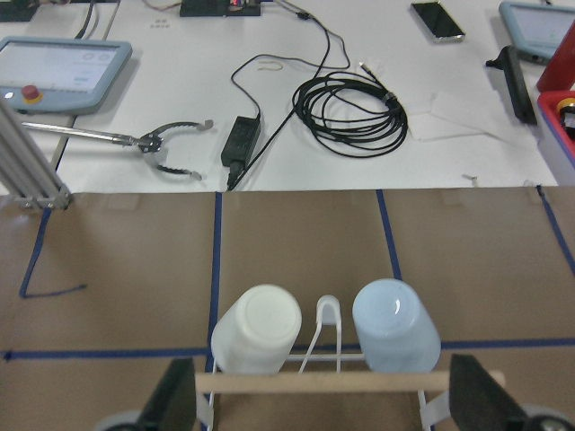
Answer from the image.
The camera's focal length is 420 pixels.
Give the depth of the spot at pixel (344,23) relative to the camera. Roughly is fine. 100 cm
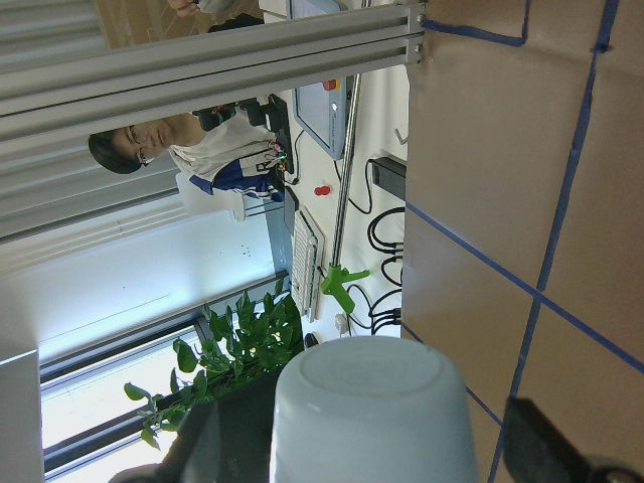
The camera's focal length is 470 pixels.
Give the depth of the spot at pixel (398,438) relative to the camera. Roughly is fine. 12 cm
